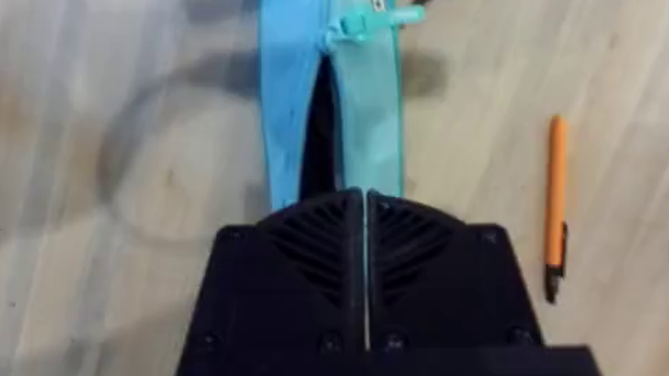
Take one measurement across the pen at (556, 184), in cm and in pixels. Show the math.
Physical size ≈ 14.0 cm
Edges: (556, 115), (556, 295)
Apparent size = 295 - 115 = 180 px
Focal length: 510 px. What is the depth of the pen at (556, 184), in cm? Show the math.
Depth = focal length × physical size / apparent size = 510 × 14.0 / 180 = 39.7 cm
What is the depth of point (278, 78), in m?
0.281
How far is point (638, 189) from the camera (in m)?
0.392
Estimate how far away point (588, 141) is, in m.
0.378
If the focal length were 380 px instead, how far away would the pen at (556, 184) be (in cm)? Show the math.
Depth = focal length × physical size / apparent size = 380 × 14.0 / 180 = 29.6 cm
